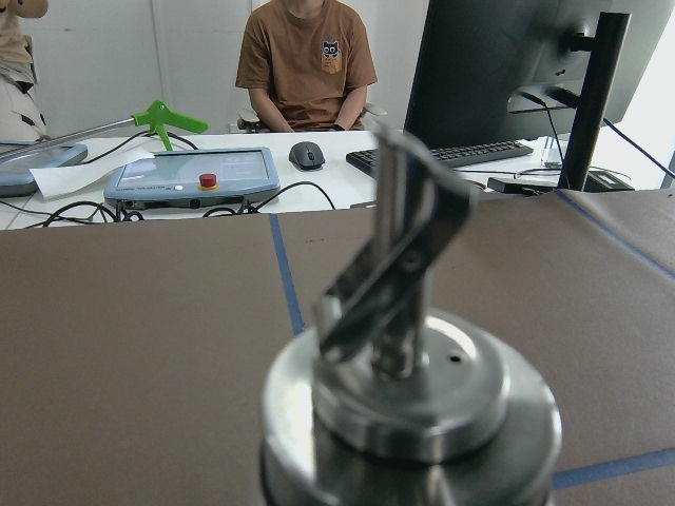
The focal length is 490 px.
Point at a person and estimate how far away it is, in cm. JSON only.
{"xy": [307, 63], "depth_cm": 185.2}
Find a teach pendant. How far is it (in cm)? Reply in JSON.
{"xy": [195, 179], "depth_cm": 88.2}
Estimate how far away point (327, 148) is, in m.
1.16
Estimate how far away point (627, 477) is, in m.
0.30
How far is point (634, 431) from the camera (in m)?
0.33
